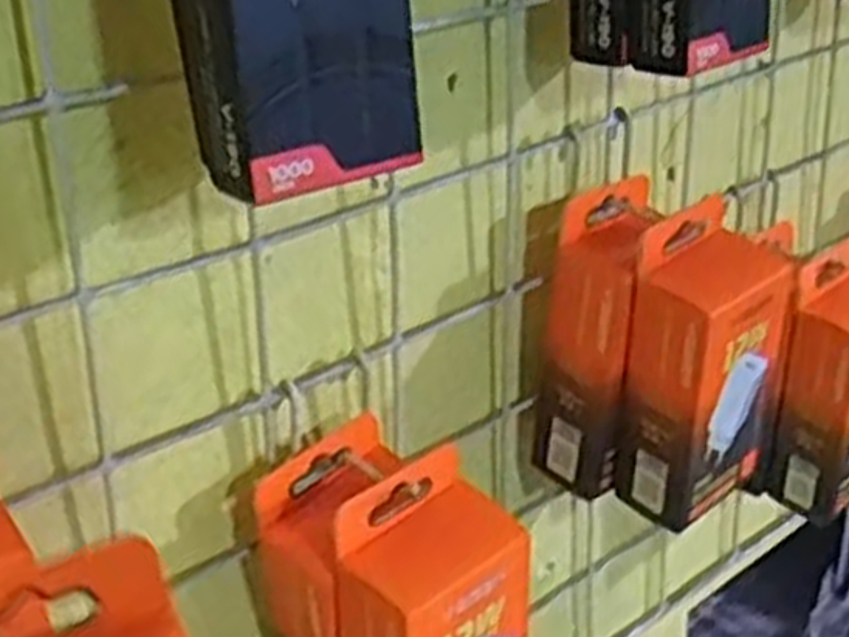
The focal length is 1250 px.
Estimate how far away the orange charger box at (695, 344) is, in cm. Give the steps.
Endpoints: (722, 197), (673, 532)
True span: about 13.5 cm
Span in pixels = sqrt((722 - 673)^2 + (532 - 197)^2) = 339 px
Depth = focal length * true span / span in pixels = 1250 * 13.5 / 339 = 49.8 cm
